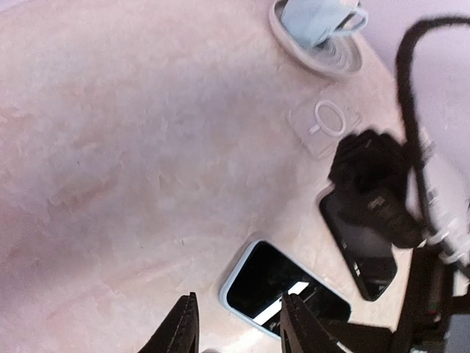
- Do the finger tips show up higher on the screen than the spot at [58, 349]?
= yes
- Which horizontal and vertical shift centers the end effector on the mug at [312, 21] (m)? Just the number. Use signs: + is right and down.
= [0.104, -0.144]
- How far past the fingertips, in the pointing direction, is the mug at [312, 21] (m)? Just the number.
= 0.295
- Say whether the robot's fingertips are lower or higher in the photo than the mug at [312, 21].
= lower
